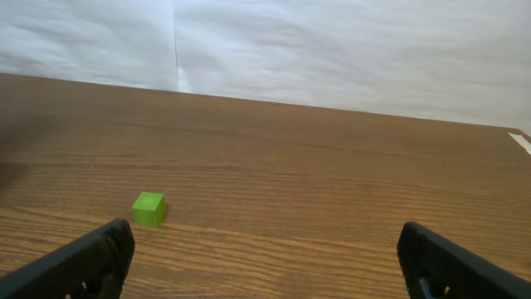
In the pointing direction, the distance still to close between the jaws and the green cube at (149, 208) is 13 centimeters.
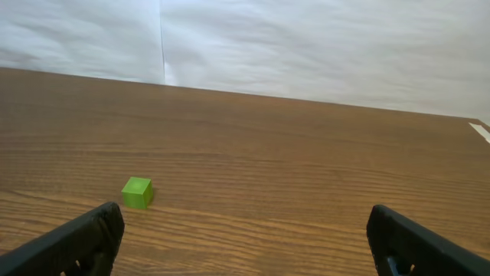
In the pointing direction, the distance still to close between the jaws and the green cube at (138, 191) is 14 centimeters.
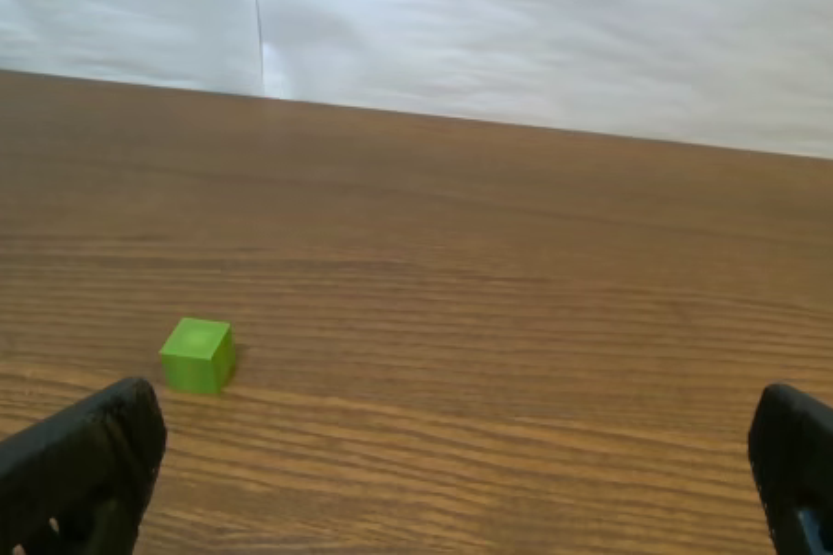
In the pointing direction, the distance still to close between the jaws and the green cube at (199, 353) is 14 centimeters.
